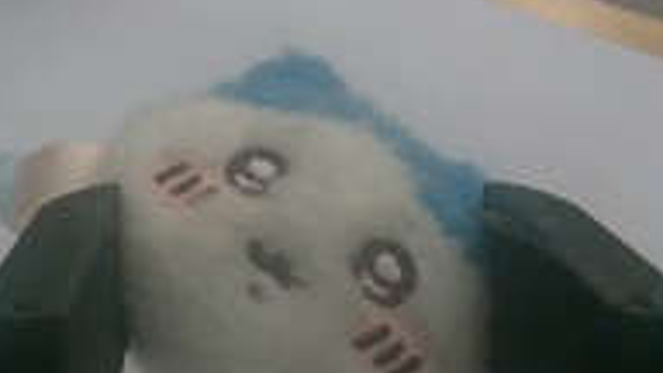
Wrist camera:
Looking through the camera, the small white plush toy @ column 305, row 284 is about 90 millimetres away.
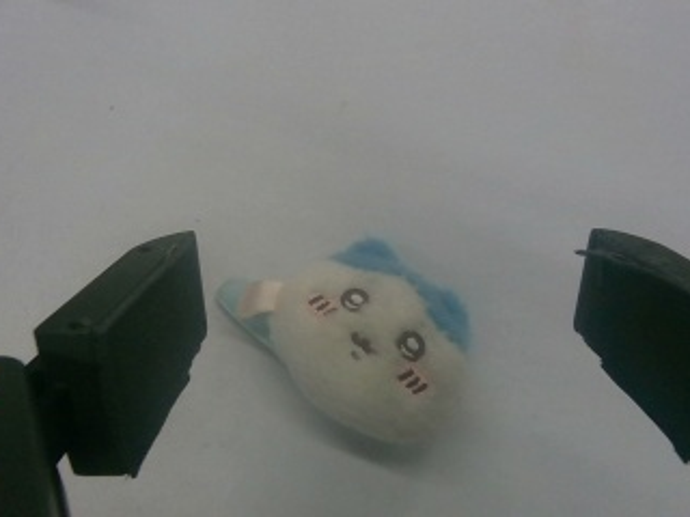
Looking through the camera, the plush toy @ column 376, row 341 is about 133 millimetres away.
